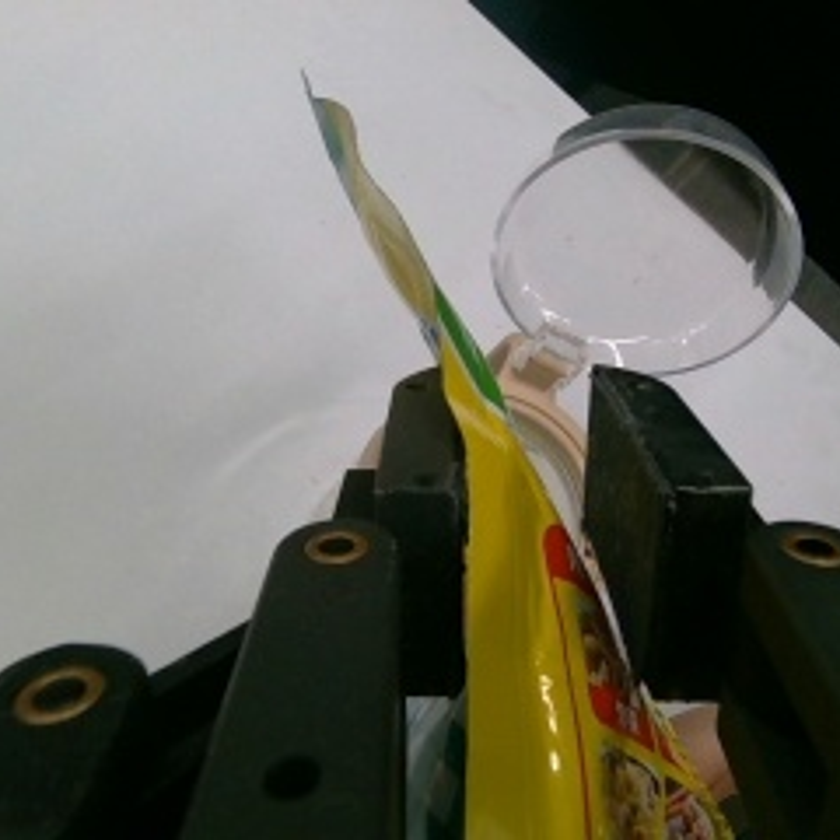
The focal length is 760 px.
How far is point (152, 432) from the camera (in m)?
0.283
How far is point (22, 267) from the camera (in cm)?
28.8
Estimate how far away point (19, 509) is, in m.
0.256
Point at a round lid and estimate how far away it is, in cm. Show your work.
Position in the image: (649, 229)
Opposite edges: (546, 349), (752, 143)
Size in pixels = √((752 − 546)² + (349 − 143)²) = 291 px
Physical size ≈ 8.1 cm
Depth = focal length × physical size / size in pixels = 760 × 8.1 / 291 = 21.2 cm
